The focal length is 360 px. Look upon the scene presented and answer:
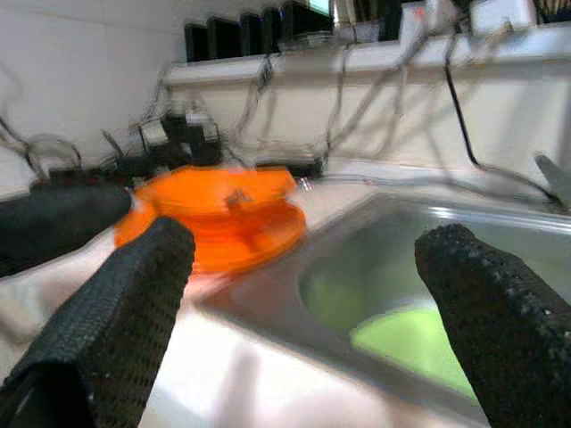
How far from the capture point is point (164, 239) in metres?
0.09

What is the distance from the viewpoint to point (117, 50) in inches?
33.48

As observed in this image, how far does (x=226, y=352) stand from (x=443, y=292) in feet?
0.66

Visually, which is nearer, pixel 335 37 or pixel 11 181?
pixel 335 37

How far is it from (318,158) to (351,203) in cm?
18.0

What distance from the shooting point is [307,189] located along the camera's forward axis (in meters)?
0.66

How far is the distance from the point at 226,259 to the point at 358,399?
0.19m

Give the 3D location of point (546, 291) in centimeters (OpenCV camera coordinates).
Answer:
(4.9, 1.5, 6.6)

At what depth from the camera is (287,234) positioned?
1.332 feet

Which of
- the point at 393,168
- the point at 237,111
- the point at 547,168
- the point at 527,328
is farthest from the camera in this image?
the point at 237,111

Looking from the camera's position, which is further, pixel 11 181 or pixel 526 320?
pixel 11 181

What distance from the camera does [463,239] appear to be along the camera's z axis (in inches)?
3.39

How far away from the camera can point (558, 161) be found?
51.6 centimetres

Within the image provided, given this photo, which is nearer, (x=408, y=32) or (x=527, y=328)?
(x=527, y=328)

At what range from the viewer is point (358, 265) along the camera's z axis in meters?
0.48

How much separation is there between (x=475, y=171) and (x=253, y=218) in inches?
15.93

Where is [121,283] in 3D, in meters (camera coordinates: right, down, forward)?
(-0.031, 0.014, 0.068)

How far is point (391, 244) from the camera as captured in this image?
52.4cm

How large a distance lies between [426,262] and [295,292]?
243 mm

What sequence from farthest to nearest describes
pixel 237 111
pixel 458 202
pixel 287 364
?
pixel 237 111
pixel 458 202
pixel 287 364

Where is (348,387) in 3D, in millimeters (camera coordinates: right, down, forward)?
(39, 107, 213)

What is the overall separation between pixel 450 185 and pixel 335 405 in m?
0.49

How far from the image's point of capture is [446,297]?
0.09 meters
